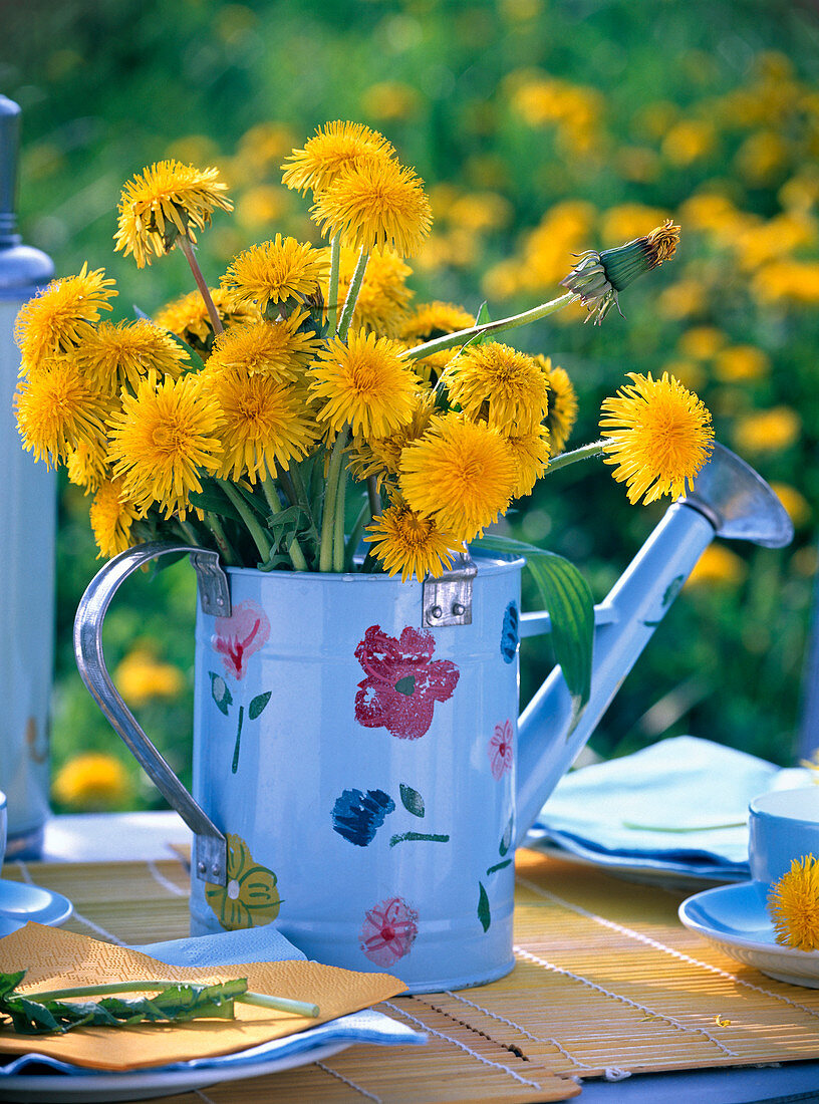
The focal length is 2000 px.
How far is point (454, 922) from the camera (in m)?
0.732
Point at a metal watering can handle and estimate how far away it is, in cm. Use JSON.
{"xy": [120, 711], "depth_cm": 71.2}
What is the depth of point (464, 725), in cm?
73.0
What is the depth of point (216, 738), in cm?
74.2
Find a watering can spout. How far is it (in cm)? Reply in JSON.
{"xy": [639, 614], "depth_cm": 82.6}
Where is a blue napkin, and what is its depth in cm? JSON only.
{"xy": [663, 807], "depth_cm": 92.9}
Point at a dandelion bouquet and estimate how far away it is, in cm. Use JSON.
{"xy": [325, 382], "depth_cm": 68.1}
